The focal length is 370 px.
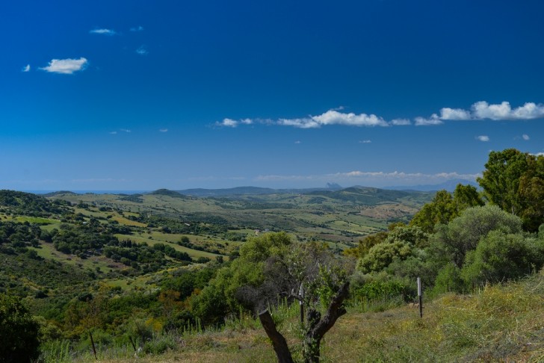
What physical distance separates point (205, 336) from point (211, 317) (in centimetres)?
1623

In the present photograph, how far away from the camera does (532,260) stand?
16359 millimetres

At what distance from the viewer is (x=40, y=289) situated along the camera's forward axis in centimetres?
6078

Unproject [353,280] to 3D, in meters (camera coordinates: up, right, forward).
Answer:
(-5.64, 4.62, 20.80)

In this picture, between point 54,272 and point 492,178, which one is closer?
point 492,178

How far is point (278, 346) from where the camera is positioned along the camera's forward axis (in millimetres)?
7766

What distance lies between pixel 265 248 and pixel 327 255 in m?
5.35

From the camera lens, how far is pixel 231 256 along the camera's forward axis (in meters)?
61.2

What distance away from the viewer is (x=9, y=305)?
1062 cm

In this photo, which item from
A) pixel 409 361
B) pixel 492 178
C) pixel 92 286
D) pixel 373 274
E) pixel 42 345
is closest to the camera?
pixel 409 361

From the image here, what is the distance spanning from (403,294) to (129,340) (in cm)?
1245

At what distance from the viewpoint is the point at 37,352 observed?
425 inches

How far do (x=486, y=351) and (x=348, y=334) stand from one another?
5.86m

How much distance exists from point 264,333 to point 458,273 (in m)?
9.79

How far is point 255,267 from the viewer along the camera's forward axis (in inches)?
1102

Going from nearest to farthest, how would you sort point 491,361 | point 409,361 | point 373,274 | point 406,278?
point 491,361
point 409,361
point 406,278
point 373,274

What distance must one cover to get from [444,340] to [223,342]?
23.9 feet

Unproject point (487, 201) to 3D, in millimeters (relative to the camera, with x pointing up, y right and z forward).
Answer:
(-1700, 18506, 31359)

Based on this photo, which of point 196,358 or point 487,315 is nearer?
point 487,315

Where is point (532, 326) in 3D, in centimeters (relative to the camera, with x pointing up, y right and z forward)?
(-240, 431, 604)

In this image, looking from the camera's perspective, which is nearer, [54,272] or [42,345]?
[42,345]

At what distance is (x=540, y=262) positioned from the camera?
643 inches

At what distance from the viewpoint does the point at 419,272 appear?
68.7 ft
